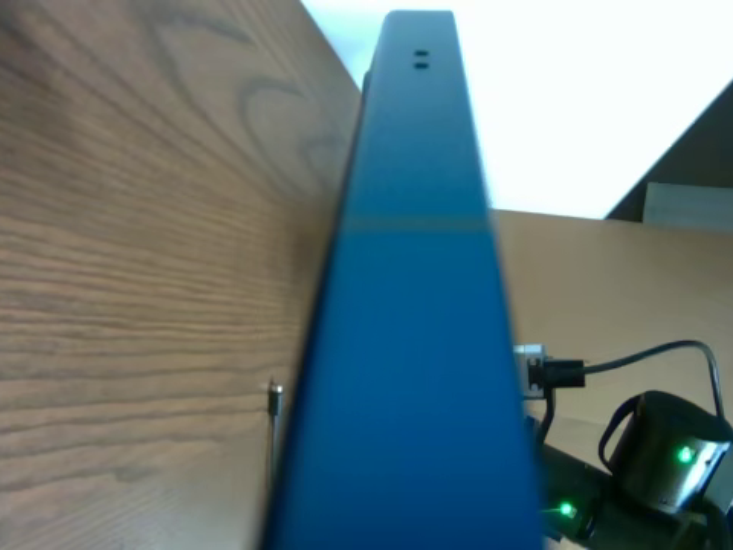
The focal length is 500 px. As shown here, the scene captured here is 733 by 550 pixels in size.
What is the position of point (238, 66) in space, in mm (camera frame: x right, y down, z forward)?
(-83, -138, 335)

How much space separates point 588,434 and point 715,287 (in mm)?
367

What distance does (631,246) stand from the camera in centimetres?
93.7

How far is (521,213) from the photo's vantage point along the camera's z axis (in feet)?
3.34

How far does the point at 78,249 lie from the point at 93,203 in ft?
0.07

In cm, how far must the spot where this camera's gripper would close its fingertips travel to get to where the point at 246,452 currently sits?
36.3

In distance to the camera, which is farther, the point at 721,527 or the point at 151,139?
the point at 721,527

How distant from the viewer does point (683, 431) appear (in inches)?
11.63

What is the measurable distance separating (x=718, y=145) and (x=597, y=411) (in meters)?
2.18

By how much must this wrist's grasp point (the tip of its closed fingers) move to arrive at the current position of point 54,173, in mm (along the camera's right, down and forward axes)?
(-139, -77, 125)

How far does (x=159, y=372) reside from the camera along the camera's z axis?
304mm

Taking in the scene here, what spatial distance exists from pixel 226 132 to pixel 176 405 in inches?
7.03

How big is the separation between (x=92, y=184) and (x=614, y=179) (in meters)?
0.71

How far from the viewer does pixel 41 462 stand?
0.23 meters

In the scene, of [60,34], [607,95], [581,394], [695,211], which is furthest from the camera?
[695,211]

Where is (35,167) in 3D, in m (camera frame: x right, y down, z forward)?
(-0.134, -0.044, 0.212)

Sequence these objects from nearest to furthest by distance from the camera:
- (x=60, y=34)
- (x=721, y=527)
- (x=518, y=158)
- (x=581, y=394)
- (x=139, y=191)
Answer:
(x=60, y=34) < (x=139, y=191) < (x=721, y=527) < (x=518, y=158) < (x=581, y=394)

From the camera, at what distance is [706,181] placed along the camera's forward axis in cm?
253.8

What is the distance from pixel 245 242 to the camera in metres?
0.37

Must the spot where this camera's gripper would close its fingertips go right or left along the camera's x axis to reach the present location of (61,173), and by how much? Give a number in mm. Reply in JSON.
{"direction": "left", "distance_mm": 137}

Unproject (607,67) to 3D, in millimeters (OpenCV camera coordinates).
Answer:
(218, -188, 432)

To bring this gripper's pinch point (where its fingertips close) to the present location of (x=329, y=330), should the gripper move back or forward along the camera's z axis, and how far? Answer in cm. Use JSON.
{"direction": "back", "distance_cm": 3.6}

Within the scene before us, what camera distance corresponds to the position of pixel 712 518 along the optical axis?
0.968ft

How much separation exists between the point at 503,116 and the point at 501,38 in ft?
0.56

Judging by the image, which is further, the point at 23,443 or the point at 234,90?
the point at 234,90

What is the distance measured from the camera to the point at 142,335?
0.935 ft

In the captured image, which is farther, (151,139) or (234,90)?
(234,90)
